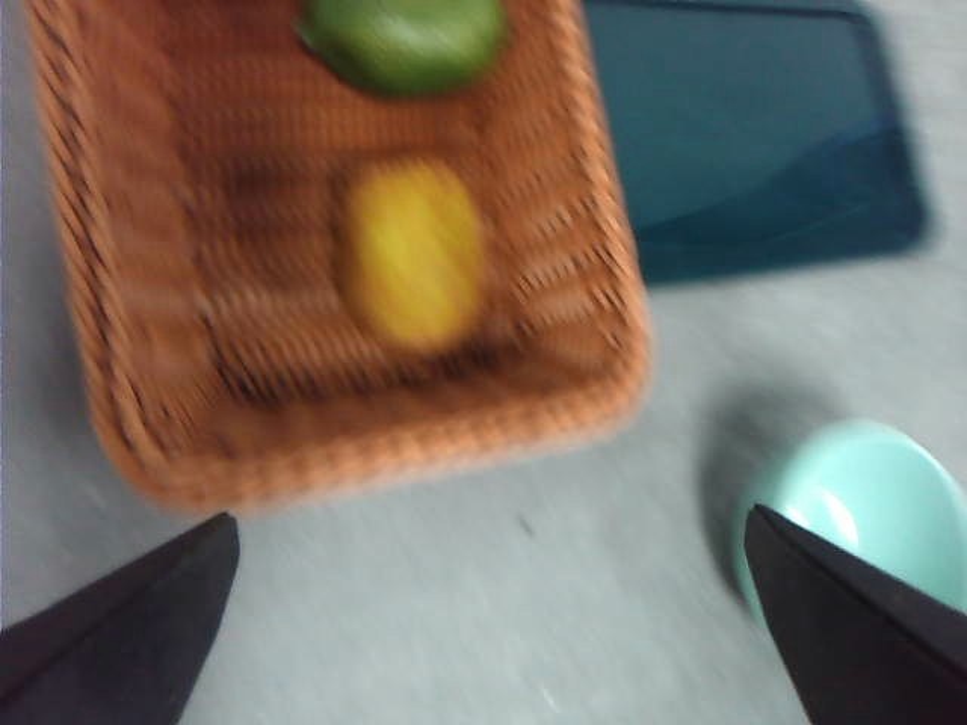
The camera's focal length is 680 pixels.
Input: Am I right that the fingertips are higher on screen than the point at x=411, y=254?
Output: No.
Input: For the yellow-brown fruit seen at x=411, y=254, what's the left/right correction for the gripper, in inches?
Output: About 1.2 inches left.
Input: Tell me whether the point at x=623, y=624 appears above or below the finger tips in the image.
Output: In the image, the point at x=623, y=624 is below the finger tips.
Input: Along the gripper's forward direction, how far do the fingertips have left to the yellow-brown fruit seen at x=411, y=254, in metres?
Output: Looks like 0.144 metres.
